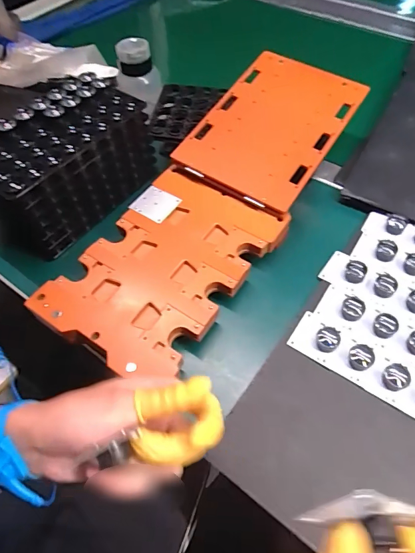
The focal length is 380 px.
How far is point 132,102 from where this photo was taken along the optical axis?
1.436 feet

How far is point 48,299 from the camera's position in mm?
385

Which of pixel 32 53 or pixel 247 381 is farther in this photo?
pixel 32 53

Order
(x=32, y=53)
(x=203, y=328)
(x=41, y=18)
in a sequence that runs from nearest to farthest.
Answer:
(x=203, y=328), (x=32, y=53), (x=41, y=18)

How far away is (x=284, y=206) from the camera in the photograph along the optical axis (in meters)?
0.42

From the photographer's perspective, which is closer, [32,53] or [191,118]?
[191,118]

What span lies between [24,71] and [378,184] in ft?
1.96

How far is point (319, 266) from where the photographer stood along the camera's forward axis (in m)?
0.42

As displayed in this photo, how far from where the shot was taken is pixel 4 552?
41.6 centimetres

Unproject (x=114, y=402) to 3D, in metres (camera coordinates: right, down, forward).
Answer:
(-0.060, 0.081, 0.247)

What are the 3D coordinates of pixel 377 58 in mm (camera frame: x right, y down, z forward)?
(379, -487, 812)

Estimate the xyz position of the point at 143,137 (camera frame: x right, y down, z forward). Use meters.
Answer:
(-0.081, -0.178, 0.477)

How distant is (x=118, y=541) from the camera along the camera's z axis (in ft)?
1.32

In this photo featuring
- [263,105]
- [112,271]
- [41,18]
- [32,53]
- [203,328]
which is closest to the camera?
[203,328]

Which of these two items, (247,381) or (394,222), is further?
(394,222)

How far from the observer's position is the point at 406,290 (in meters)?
0.40

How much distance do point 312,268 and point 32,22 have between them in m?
0.77

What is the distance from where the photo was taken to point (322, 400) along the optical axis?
0.35 meters

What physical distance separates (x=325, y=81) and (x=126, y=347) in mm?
423

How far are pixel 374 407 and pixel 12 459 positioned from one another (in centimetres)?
29.1

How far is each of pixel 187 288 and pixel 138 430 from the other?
176 mm

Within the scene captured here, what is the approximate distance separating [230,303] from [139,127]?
244mm

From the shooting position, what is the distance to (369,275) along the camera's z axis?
409 millimetres
